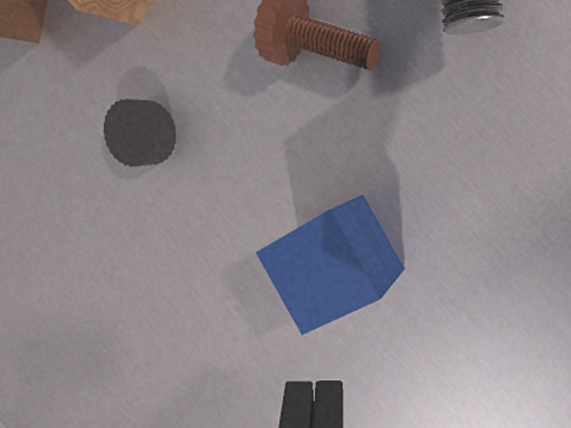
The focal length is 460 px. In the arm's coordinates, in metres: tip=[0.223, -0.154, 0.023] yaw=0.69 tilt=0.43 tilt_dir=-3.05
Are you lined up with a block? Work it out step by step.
Block: pixel (332, 265)
Spot straight below the gripper: (384, 308)
Error right in the image ≈ -0.009 m
Error up in the image ≈ 0.031 m
Image right, in the arm's axes = (cos(yaw), sin(yaw)) = (cos(0.69), sin(0.69)) = (0.771, 0.637)
Image up, in the arm's axes = (-sin(yaw), cos(yaw)) = (-0.637, 0.771)
Move = error right × image right + error up × image up = -0.009 × (0.771, 0.637) + 0.031 × (-0.637, 0.771) = (-0.027, 0.018) m
Goal = tip + move = (0.223, -0.154) + (-0.027, 0.018) = (0.196, -0.136) m
Distance to move = √((-0.027)² + 0.018²) = 0.032 m
Lined up (within 0.02 m)? 0.032 ≥ 0.02, so no
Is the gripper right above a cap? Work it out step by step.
Cap: pixel (139, 132)
Spot straight below the gripper: (384, 308)
Error right in the image ≈ -0.118 m
Error up in the image ≈ 0.079 m
Image right, in the arm's axes = (cos(yaw), sin(yaw)) = (cos(0.69), sin(0.69)) = (0.771, 0.637)
Image up, in the arm's axes = (-sin(yaw), cos(yaw)) = (-0.637, 0.771)
Move = error right × image right + error up × image up = -0.118 × (0.771, 0.637) + 0.079 × (-0.637, 0.771) = (-0.141, -0.014) m
Goal = tip + move = (0.223, -0.154) + (-0.141, -0.014) = (0.082, -0.168) m
Distance to move = √((-0.141)² + (-0.014)²) = 0.142 m
Lined up (within 0.02 m)? 0.142 ≥ 0.02, so no
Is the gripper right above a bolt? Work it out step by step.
Bolt: pixel (308, 34)
Spot straight below the gripper: (384, 308)
Error right in the image ≈ -0.025 m
Error up in the image ≈ 0.115 m
Image right, in the arm's axes = (cos(yaw), sin(yaw)) = (cos(0.69), sin(0.69)) = (0.771, 0.637)
Image up, in the arm's axes = (-sin(yaw), cos(yaw)) = (-0.637, 0.771)
Move = error right × image right + error up × image up = -0.025 × (0.771, 0.637) + 0.115 × (-0.637, 0.771) = (-0.093, 0.073) m
Goal = tip + move = (0.223, -0.154) + (-0.093, 0.073) = (0.130, -0.081) m
Distance to move = √((-0.093)² + 0.073²) = 0.118 m
Lined up (within 0.02 m)? 0.118 ≥ 0.02, so no
